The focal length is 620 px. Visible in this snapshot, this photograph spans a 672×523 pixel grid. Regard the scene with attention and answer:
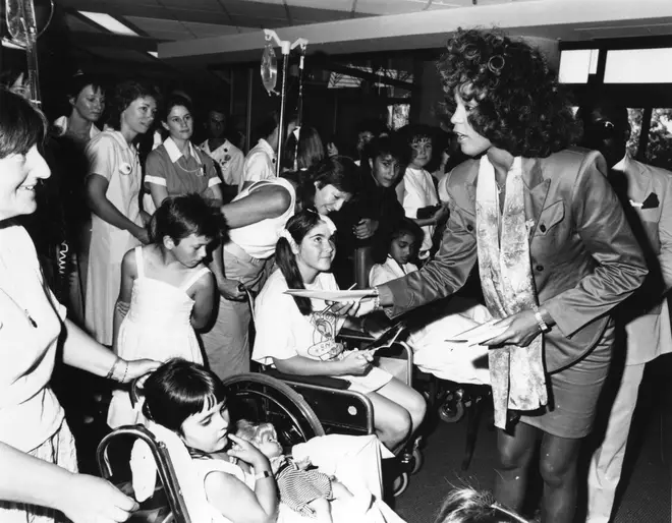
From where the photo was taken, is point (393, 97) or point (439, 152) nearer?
point (439, 152)

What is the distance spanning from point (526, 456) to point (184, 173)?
2768mm

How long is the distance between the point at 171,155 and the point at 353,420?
227 cm

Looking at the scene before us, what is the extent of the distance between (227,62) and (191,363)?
28.5ft

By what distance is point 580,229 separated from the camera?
174 centimetres

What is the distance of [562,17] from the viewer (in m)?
5.66

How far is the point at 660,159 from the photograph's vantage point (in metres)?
5.84

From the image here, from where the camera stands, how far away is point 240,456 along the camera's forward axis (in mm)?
1896

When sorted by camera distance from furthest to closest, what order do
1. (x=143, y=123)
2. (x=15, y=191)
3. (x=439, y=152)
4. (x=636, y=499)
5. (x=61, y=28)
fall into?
(x=61, y=28)
(x=439, y=152)
(x=143, y=123)
(x=636, y=499)
(x=15, y=191)

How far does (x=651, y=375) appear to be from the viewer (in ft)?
16.2

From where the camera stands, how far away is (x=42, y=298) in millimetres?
1332

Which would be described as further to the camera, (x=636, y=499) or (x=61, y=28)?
(x=61, y=28)

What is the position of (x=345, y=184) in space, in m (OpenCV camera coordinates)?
(0.05, -0.40, 3.20)

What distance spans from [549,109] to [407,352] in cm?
152

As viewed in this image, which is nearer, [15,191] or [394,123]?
[15,191]

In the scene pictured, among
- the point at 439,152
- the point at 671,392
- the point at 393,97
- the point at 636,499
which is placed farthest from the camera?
the point at 393,97

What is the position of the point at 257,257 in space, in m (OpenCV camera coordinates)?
(-0.40, -0.02, 3.13)

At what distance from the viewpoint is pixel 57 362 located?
171cm

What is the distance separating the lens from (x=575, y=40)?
19.9ft

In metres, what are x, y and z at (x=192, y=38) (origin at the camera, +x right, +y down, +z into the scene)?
(-2.32, -3.62, 10.02)

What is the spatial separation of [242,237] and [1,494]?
207cm

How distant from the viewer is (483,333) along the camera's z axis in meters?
1.71

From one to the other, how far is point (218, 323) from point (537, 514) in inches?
66.9
